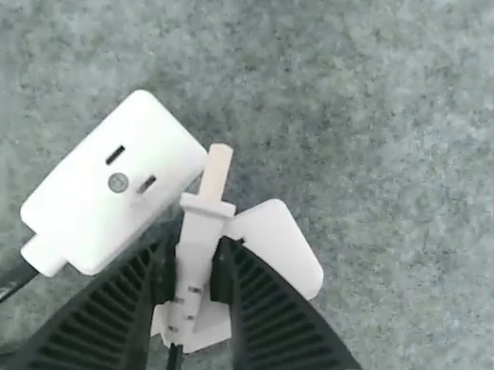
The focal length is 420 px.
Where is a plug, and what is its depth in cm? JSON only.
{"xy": [133, 165], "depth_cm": 12.0}
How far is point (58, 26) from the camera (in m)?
0.14
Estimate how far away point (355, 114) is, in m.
0.15
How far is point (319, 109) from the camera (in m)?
0.15
